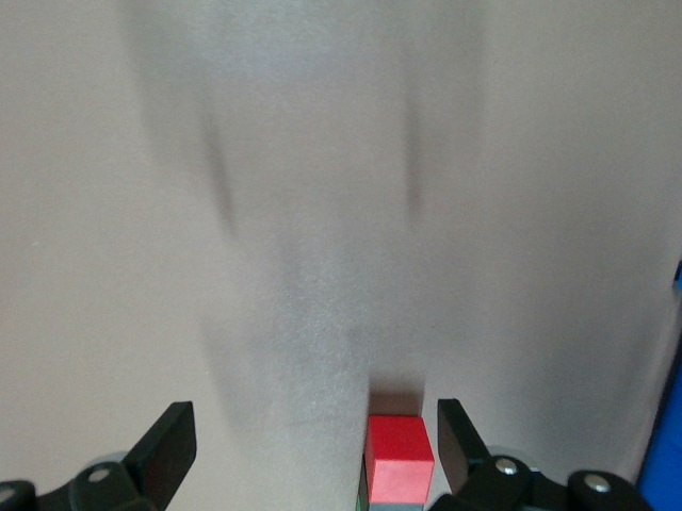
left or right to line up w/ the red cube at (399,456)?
right

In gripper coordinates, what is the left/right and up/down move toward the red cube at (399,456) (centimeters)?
4 right; 6 down

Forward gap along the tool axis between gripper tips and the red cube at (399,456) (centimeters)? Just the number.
6

